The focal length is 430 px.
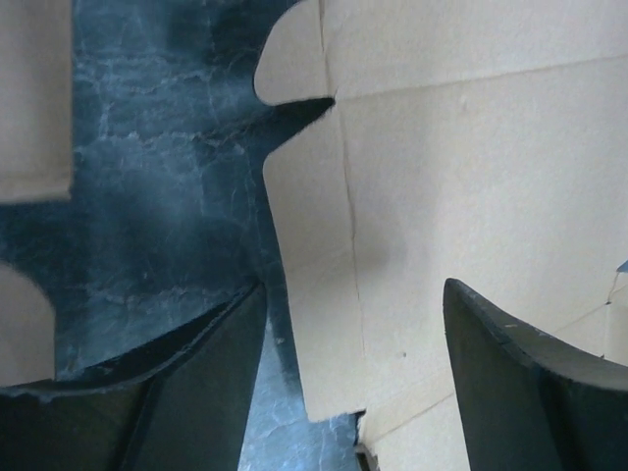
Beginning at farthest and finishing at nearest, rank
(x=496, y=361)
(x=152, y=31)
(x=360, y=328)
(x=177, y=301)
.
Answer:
(x=360, y=328), (x=177, y=301), (x=152, y=31), (x=496, y=361)

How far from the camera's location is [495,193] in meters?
0.190

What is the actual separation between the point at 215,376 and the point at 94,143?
72 mm

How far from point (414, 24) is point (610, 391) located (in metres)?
0.139

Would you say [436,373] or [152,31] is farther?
[436,373]

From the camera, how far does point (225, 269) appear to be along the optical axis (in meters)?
0.148

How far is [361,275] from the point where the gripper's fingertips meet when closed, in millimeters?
21

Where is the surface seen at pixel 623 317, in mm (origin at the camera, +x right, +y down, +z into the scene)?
(216, 57, 273)

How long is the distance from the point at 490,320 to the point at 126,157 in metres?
0.108

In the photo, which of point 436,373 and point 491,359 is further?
point 436,373

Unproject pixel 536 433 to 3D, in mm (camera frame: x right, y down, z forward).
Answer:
(38, 34, 68)

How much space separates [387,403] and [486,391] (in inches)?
4.32

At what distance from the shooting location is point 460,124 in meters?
0.170

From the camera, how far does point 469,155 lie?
0.177 m

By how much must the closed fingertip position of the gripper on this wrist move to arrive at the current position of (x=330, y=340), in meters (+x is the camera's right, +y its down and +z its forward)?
(-0.007, 0.023, 0.023)

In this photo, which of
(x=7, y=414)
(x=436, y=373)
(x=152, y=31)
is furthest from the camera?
(x=436, y=373)

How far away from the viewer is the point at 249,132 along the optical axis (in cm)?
13.9

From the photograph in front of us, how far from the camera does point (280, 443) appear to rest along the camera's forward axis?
0.178m

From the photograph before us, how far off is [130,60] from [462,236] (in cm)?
14.4

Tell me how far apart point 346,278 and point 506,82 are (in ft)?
0.358

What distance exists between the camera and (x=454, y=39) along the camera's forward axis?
158 mm

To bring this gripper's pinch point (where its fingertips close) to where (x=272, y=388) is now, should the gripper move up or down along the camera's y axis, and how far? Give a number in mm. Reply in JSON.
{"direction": "down", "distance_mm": 41}

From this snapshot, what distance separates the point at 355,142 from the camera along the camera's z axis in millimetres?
152

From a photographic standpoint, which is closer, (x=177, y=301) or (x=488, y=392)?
(x=488, y=392)

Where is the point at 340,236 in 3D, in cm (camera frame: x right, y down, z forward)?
(1.0, 0.1, 16.0)

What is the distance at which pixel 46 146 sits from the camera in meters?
0.067

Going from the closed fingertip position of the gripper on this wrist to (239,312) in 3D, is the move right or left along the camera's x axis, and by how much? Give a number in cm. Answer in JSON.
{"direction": "left", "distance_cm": 3.4}
